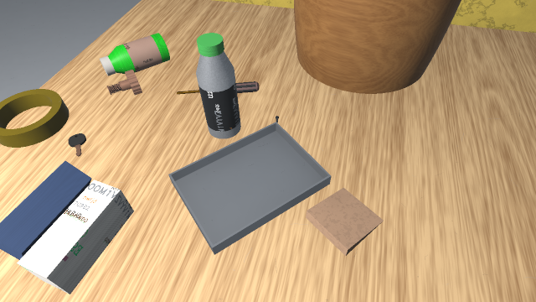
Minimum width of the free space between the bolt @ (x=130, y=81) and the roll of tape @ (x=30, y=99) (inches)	2.6 inches
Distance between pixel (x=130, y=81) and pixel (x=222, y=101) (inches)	7.3 inches
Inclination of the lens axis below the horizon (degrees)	49°
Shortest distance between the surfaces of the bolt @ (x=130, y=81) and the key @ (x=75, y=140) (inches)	3.0 inches
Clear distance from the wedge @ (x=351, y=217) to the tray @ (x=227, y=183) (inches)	0.6 inches
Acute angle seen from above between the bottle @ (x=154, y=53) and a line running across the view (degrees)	34°
